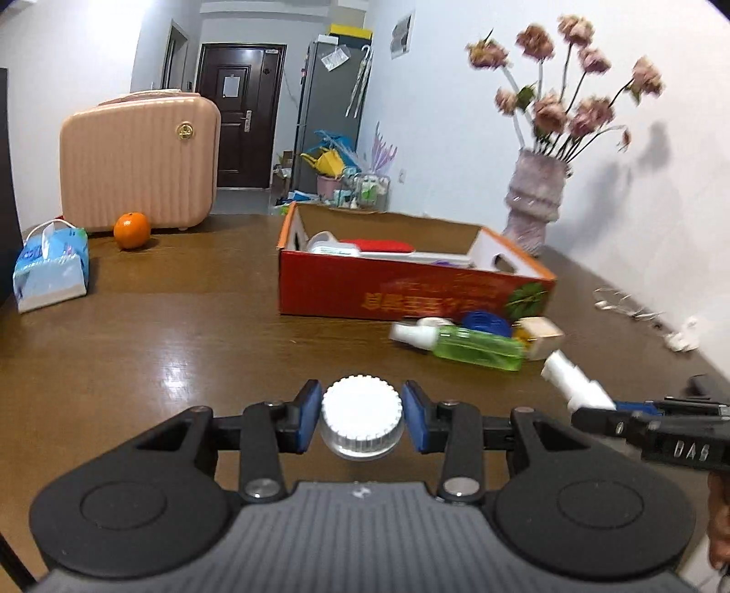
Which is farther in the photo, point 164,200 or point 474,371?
point 164,200

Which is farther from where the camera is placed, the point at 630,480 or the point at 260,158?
the point at 260,158

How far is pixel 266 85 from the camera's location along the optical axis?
12.691 ft

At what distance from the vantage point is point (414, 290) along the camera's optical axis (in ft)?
1.176

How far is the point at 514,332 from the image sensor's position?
1.195ft

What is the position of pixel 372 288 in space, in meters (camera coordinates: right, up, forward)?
(0.010, 0.017, 0.350)

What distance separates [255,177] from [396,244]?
4622 mm

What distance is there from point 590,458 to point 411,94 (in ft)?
7.398

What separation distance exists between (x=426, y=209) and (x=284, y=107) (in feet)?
11.761

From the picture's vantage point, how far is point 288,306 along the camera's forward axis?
1.147 ft

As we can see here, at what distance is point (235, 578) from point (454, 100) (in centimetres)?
176.5

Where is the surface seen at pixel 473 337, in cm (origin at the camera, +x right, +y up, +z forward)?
(10.5, -3.1, 31.3)

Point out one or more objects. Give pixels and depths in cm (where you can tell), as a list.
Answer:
- green spray bottle (477,349): 31.4 cm
- pink suitcase (137,160): 44.0 cm
- ribbed white lid (362,411): 13.3 cm
- blue tissue pack (50,269)
- open red cardboard box (411,290): 35.7 cm
- cream cube (543,335): 33.1 cm

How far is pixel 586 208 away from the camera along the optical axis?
0.761m

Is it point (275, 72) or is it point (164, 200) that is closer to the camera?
point (164, 200)

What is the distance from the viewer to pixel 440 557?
0.134ft

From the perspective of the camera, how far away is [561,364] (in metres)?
0.217

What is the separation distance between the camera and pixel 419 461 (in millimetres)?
216
